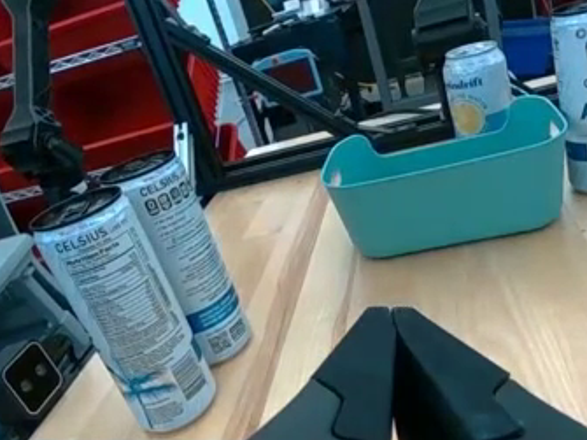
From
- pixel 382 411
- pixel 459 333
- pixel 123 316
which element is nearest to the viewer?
pixel 382 411

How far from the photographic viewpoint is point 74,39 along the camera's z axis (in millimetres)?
1854

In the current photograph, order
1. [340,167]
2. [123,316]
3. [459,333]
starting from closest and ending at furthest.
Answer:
[123,316]
[459,333]
[340,167]

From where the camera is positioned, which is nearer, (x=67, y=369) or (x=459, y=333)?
(x=459, y=333)

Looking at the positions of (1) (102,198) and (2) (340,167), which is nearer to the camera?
(1) (102,198)

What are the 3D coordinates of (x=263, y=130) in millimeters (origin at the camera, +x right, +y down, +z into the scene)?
(-160, -503, 3239)

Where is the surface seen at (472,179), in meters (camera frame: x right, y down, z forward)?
(0.140, -0.031, 0.434)

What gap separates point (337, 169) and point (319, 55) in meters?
2.665

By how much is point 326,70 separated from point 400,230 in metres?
2.775

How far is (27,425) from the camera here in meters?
0.429

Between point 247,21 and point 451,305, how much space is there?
3219mm

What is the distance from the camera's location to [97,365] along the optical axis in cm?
48.6

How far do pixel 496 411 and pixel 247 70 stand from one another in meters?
0.725

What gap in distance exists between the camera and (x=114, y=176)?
0.379 m

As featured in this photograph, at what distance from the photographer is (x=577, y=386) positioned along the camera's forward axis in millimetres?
300

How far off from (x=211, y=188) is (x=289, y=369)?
465 mm

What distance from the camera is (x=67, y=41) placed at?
1853mm

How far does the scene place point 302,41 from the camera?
3031 millimetres

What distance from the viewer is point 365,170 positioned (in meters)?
0.577

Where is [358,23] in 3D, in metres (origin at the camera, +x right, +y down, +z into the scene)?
(0.357, -1.063, 3.072)

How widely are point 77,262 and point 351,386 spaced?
28.0 cm

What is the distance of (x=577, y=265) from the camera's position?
39.7 cm

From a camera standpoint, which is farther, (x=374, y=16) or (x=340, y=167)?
(x=374, y=16)
